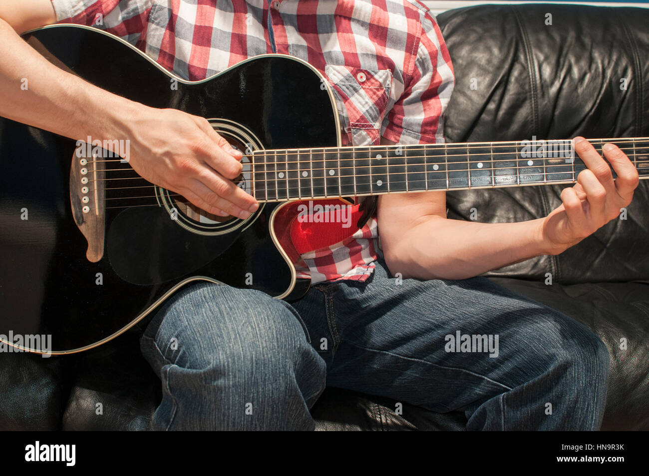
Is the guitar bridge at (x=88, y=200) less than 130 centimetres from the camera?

Yep.

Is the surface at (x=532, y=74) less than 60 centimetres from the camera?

Nope.

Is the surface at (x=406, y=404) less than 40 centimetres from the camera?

Nope.

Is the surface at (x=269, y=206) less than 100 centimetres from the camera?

Yep.

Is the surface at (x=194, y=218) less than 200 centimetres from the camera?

Yep.

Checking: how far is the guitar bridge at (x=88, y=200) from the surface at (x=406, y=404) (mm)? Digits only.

462

